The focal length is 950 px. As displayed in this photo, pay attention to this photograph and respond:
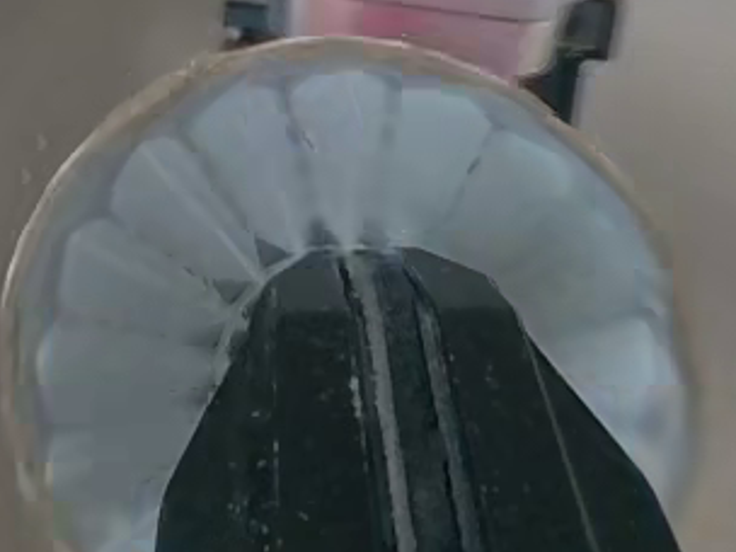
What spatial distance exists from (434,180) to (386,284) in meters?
0.03

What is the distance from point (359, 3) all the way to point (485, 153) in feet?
0.13

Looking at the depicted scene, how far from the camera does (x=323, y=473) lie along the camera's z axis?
62 millimetres

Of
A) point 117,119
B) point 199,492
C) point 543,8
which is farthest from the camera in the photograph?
point 543,8

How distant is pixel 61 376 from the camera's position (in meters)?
0.10

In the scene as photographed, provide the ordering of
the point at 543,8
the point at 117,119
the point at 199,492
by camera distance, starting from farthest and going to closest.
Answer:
the point at 543,8 > the point at 117,119 > the point at 199,492

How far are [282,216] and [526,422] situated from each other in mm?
42

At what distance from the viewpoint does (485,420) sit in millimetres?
66

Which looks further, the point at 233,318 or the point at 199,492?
the point at 233,318

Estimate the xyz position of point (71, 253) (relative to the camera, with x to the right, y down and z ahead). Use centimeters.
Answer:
(-3.0, -0.2, 9.5)

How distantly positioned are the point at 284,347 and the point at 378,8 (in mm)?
75

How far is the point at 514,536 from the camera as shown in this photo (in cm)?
6.0

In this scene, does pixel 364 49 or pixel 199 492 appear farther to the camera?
pixel 364 49

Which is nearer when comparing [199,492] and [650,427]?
[199,492]

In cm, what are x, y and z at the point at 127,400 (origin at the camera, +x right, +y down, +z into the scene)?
(-2.5, 1.3, 9.6)

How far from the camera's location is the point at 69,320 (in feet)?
0.31

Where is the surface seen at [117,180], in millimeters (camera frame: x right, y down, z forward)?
(-26, -10, 96)

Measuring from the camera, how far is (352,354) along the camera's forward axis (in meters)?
0.07

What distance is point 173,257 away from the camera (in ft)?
0.32

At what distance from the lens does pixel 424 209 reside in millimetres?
103

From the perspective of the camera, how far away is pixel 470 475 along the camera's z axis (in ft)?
0.21

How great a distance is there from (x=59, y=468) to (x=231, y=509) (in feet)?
0.13
